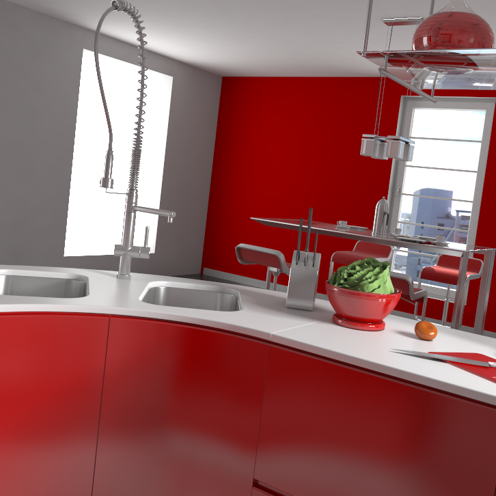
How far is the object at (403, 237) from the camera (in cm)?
446.5
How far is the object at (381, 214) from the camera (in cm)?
457.3
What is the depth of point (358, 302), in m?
1.760
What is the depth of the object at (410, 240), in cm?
420.4
